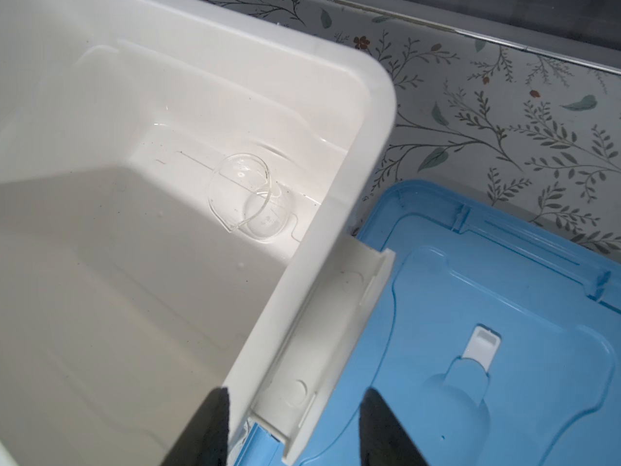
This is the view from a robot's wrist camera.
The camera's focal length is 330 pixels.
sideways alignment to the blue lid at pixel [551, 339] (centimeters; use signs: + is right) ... +19.6
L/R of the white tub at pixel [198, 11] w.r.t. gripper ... left
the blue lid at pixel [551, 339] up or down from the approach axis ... down
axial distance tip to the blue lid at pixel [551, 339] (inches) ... 4.6
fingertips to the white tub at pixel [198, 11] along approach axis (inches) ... 6.3
